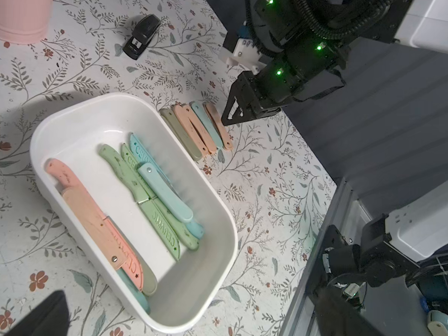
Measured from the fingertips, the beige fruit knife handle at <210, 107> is 440 millimeters away.
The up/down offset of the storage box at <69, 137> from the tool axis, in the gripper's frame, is 29 millimeters down.
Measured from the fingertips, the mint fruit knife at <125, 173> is 258 millimeters away.
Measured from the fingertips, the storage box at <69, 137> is 269 millimeters away.
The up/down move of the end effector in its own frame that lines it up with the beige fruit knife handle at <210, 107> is 56 millimeters down.
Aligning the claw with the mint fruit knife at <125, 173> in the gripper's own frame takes 88 millimeters left and 80 millimeters down.
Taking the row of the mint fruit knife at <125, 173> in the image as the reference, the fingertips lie below it.
